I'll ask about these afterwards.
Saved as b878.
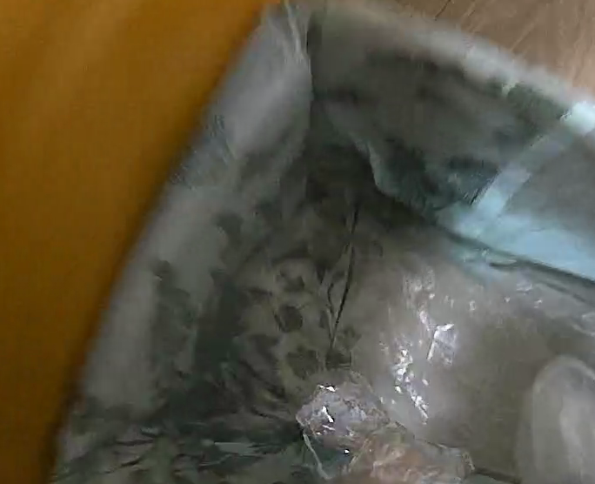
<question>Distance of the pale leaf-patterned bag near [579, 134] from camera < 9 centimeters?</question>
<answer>no</answer>
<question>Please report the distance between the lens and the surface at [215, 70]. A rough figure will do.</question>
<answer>about 19 centimeters</answer>
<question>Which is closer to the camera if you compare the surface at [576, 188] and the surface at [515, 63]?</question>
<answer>the surface at [515, 63]</answer>
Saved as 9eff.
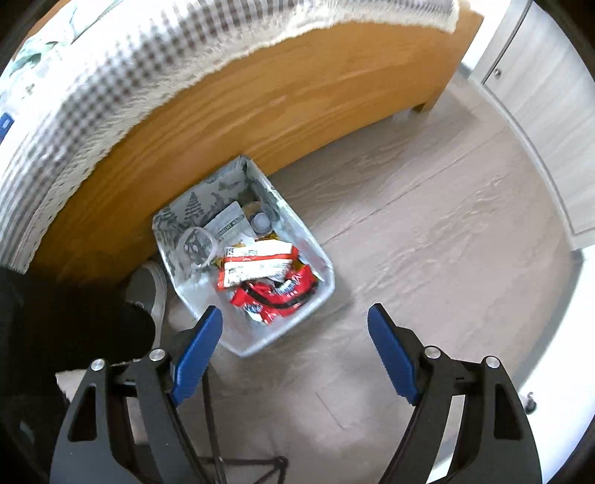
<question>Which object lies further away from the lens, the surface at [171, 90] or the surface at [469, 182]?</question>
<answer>the surface at [469, 182]</answer>
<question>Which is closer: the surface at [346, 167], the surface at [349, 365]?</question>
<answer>the surface at [349, 365]</answer>
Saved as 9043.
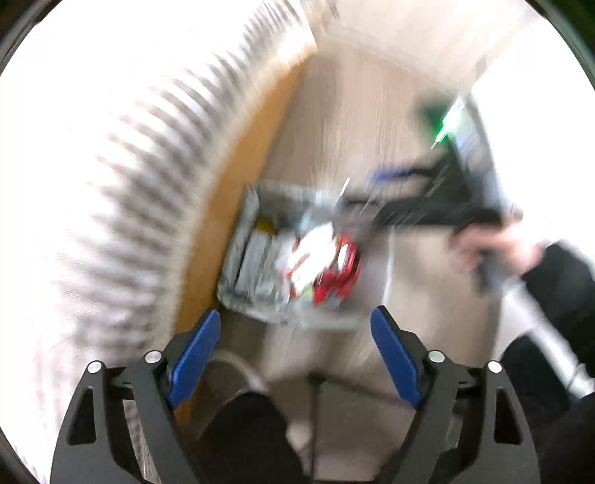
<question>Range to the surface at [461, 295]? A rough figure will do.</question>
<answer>about 58 centimeters</answer>
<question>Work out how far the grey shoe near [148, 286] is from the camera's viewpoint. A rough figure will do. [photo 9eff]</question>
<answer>about 46 centimeters</answer>
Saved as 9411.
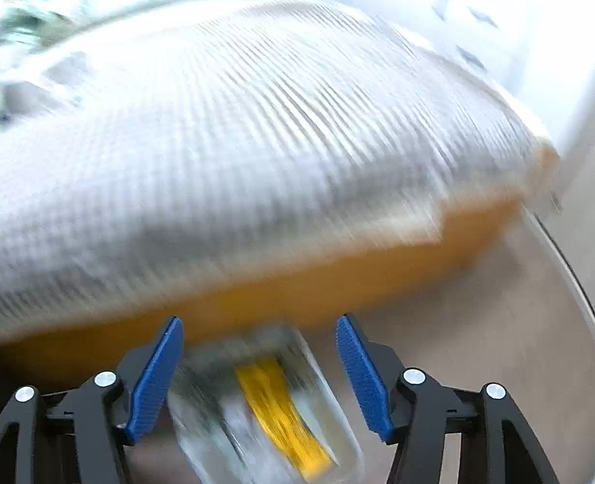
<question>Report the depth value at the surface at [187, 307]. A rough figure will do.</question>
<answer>about 32 centimeters</answer>
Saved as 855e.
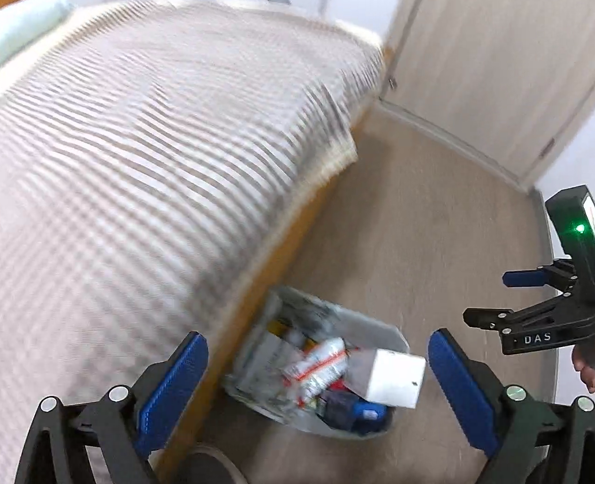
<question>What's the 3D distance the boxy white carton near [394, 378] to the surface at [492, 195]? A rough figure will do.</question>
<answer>about 103 centimeters</answer>
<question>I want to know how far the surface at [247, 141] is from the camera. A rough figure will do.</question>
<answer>about 25 centimeters</answer>
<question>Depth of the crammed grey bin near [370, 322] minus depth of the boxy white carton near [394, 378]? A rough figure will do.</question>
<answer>about 14 centimeters</answer>
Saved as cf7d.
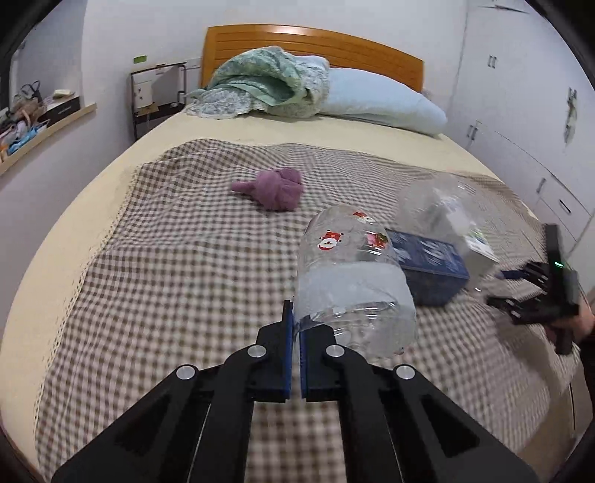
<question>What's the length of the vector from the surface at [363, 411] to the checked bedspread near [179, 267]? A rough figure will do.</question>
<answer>about 25 centimeters</answer>
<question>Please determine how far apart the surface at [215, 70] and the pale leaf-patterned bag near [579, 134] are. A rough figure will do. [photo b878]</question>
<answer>about 14 centimeters</answer>
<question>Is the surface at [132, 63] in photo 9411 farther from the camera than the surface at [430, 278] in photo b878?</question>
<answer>yes</answer>
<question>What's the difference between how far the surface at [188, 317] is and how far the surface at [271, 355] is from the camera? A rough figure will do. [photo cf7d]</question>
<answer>about 13 centimeters</answer>
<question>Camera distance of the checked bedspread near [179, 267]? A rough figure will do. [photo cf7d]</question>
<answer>about 25 centimeters</answer>
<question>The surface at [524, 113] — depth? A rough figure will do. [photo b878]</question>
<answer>about 19 centimeters</answer>
